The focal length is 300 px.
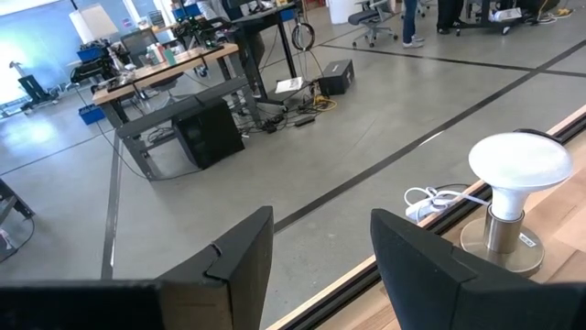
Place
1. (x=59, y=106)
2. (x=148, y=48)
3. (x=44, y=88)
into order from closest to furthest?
(x=148, y=48) < (x=44, y=88) < (x=59, y=106)

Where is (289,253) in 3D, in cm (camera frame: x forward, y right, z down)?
(163.0, -3.2, 47.1)

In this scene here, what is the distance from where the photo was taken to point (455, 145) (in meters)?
2.03

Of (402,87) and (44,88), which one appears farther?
(44,88)

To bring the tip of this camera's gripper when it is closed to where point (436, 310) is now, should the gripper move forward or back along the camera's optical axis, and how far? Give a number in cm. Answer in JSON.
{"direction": "back", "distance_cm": 4.3}

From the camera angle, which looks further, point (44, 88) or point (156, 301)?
point (44, 88)

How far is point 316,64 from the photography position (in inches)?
157.38

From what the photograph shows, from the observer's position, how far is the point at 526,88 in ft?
7.80

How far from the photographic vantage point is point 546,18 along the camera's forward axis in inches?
135.17

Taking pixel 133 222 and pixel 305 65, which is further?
pixel 305 65

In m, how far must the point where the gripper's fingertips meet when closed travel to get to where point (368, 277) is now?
0.36

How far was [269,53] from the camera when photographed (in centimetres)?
481.8

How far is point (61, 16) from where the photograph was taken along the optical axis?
15.131 feet

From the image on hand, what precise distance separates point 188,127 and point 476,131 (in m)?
2.19

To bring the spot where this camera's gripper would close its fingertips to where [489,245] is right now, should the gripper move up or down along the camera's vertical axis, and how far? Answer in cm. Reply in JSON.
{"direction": "down", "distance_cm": 8.7}

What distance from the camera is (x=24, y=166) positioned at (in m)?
3.86

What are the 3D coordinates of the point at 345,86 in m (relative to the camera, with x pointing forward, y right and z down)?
(3.202, 0.540, -0.874)

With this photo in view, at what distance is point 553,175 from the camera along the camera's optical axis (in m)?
0.30

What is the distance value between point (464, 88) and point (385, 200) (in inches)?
61.93

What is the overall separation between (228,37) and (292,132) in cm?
113.0

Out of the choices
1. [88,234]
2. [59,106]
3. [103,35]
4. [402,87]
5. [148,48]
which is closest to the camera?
[103,35]

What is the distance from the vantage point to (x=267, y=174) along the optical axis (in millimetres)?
2323

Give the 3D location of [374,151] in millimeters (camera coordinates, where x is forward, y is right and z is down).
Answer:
(2203, 582, -118)

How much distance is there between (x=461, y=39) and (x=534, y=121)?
211.2cm

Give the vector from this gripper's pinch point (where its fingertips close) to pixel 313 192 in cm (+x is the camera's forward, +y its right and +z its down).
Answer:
(189.3, 11.1, 15.1)

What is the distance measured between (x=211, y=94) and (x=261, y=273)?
2.71 metres

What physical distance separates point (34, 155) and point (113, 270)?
3422 mm
